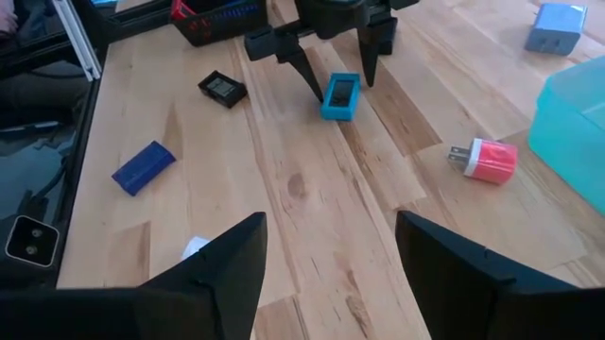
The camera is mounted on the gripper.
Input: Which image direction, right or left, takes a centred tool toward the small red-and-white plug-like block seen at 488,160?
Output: Right
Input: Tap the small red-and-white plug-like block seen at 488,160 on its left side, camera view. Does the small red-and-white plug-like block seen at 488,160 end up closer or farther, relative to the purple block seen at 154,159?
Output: Farther
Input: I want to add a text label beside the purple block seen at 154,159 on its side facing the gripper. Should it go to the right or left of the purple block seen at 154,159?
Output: Right
